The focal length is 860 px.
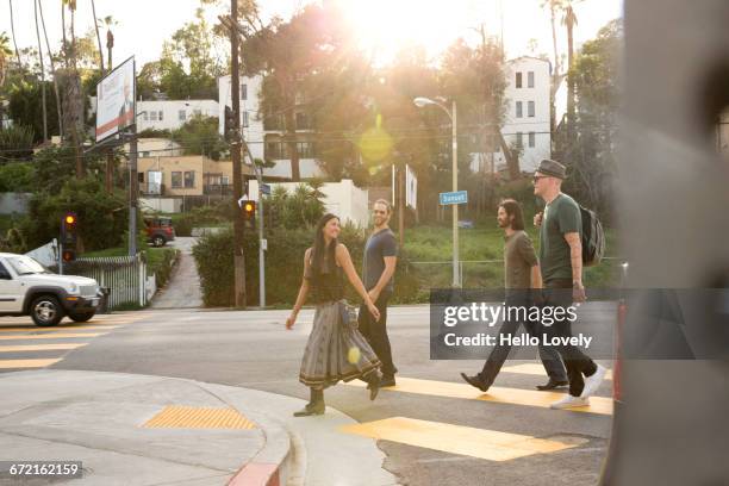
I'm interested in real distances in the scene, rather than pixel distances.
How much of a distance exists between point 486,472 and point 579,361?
2.29 m

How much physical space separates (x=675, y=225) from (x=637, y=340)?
0.49 meters

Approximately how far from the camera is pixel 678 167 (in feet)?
7.05

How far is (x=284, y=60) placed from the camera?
52906 mm

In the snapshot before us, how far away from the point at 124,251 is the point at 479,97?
29767mm

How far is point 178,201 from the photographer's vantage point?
203 feet

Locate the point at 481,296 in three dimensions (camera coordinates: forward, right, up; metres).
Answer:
(29.59, 4.04, -1.82)

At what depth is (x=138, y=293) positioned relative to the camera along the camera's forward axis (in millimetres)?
31484

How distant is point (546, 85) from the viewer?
226 ft

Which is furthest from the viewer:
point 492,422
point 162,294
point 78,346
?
point 162,294

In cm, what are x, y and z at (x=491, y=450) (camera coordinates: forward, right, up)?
(597, 88, -144)

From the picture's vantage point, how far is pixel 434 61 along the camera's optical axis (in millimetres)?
57406

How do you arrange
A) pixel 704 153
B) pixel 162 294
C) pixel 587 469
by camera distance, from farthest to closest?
pixel 162 294
pixel 587 469
pixel 704 153

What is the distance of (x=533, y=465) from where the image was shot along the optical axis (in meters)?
5.51

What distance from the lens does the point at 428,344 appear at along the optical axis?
40.6 feet

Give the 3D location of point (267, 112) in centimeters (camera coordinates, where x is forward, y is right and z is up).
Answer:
(5747, -649, 871)

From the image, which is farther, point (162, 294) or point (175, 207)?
point (175, 207)

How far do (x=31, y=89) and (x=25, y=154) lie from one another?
11.2 meters

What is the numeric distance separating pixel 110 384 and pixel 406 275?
2118cm

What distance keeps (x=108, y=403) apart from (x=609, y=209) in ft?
20.9

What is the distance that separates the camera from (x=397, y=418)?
731 centimetres

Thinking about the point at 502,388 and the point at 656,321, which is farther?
the point at 502,388

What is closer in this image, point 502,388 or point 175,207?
point 502,388
